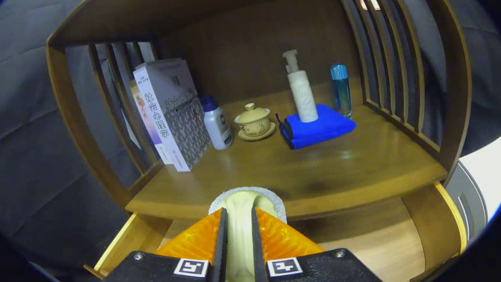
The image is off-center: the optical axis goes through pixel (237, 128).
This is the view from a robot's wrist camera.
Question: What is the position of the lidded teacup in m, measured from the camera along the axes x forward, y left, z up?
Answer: (0.397, -0.037, 0.016)

